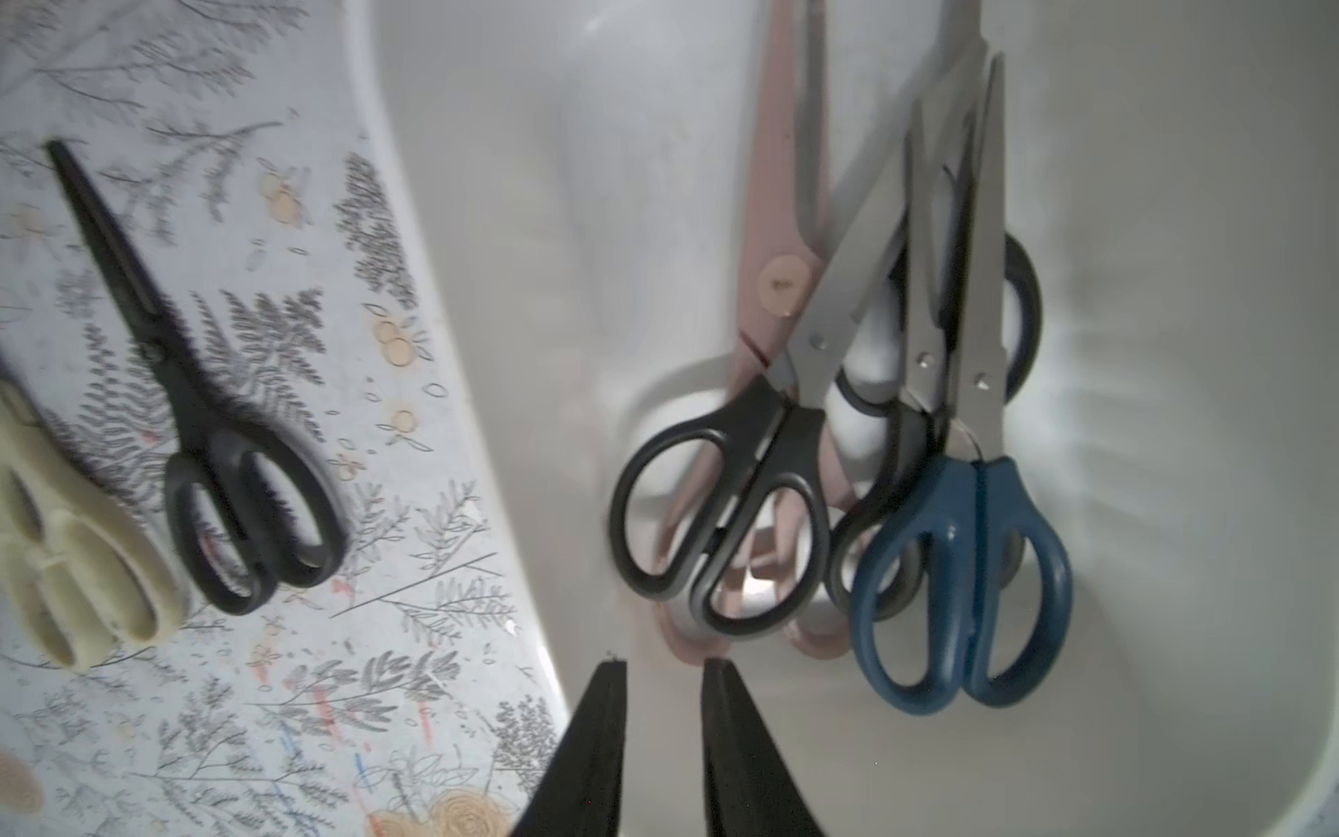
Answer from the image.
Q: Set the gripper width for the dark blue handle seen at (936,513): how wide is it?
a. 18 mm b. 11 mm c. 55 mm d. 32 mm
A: d. 32 mm
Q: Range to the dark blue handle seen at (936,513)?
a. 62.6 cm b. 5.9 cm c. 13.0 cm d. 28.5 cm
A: c. 13.0 cm
